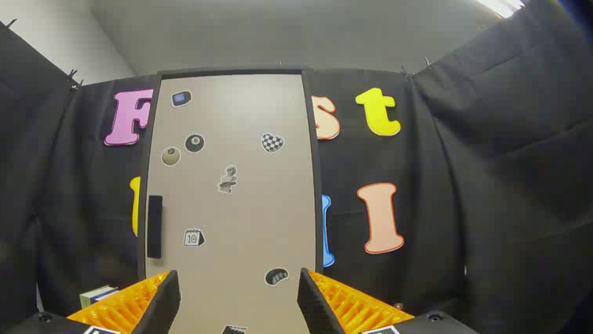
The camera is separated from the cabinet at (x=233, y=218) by 18.9 inches.
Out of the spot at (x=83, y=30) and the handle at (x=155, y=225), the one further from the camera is the spot at (x=83, y=30).
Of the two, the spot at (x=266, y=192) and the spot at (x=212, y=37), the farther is the spot at (x=212, y=37).
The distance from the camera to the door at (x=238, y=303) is 16.9 inches.
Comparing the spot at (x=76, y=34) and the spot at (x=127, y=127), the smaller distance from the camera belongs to the spot at (x=127, y=127).
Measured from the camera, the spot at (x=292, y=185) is 20.3 inches away.
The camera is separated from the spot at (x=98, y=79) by 68.9 inches.
